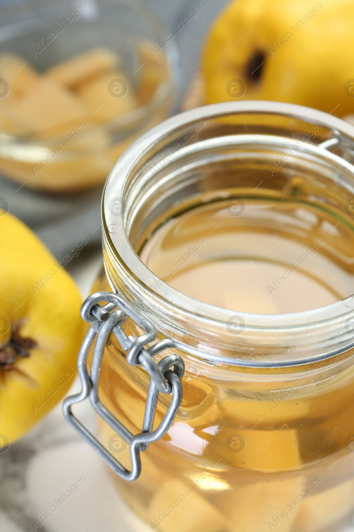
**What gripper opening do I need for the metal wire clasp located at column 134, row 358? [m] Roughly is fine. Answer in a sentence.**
The estimated width of the metal wire clasp located at column 134, row 358 is 0.03 m.

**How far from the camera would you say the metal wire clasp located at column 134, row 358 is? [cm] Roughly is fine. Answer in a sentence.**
Looking through the camera, the metal wire clasp located at column 134, row 358 is about 23 cm away.

